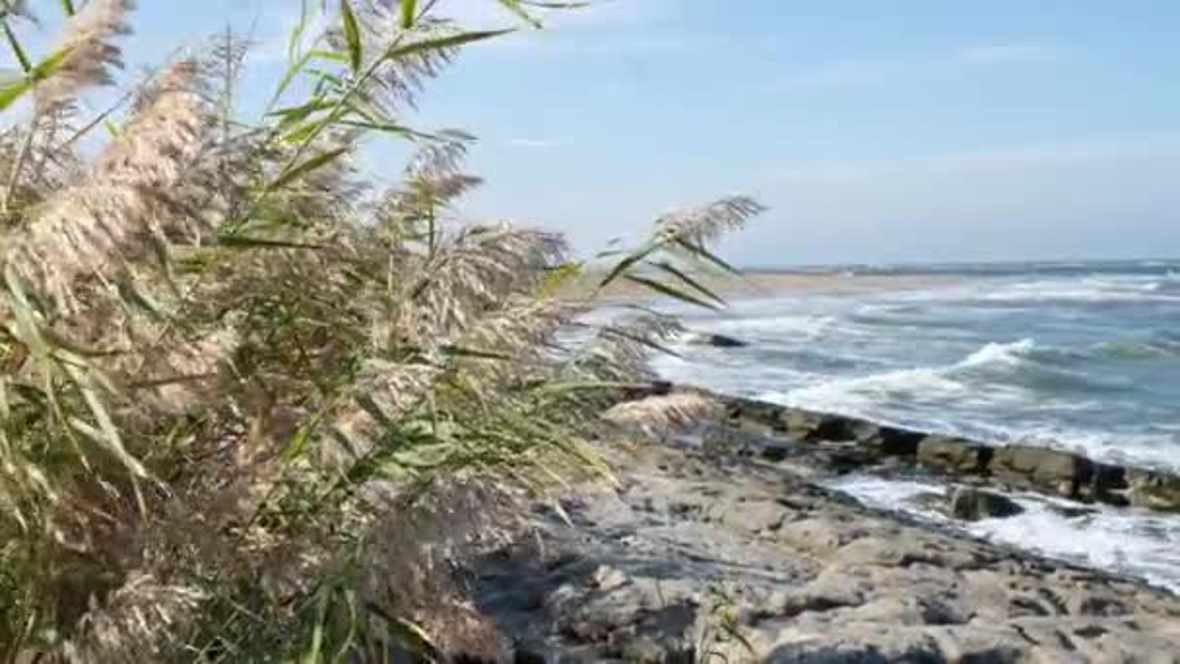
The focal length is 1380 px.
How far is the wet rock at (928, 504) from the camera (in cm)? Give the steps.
Endpoints: (906, 499), (949, 506)
Actual span: about 35.0 cm
Span in the image = sqrt((949 - 906)^2 + (506 - 499)^2) = 44 px
Distance from the camera = focal length * actual span / span in the image = 1380 * 35.0 / 44 = 1097.7 cm
